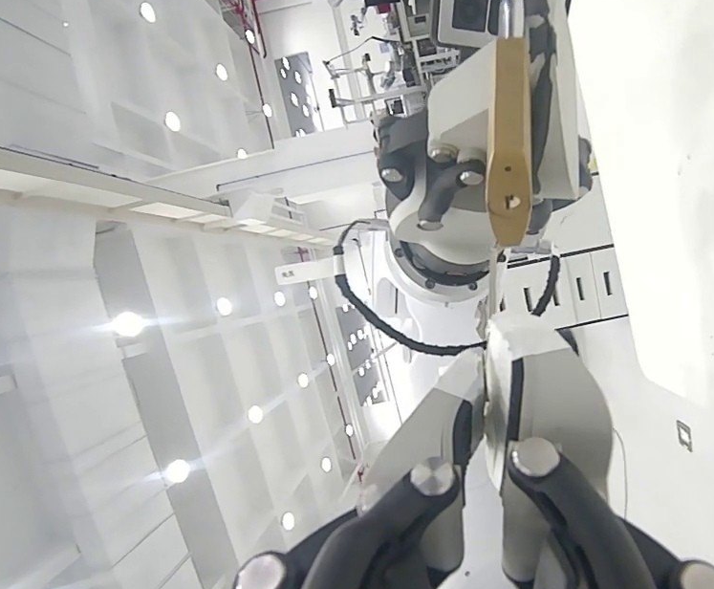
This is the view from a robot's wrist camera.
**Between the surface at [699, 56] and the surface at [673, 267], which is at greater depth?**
The surface at [673, 267].

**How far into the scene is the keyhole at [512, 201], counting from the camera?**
Approximately 0.15 m.

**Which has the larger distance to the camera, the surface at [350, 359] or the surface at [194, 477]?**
The surface at [350, 359].

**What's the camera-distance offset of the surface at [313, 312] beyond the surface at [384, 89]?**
Approximately 1.44 m.

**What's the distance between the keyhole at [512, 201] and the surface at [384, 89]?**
Approximately 6.94 m.

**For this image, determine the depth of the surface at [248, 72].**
Approximately 8.02 m.

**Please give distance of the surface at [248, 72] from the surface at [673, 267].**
Approximately 8.55 m.

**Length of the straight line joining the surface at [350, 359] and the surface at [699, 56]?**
Approximately 7.77 m.

